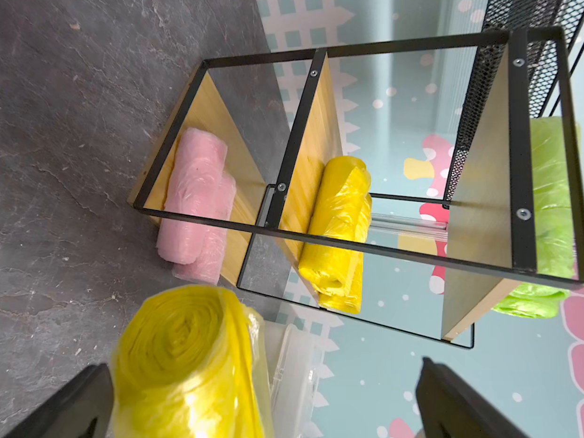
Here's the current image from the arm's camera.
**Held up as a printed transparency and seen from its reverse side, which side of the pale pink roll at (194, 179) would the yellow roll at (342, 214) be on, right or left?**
Left.

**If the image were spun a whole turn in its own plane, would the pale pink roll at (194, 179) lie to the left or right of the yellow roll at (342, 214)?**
Left.

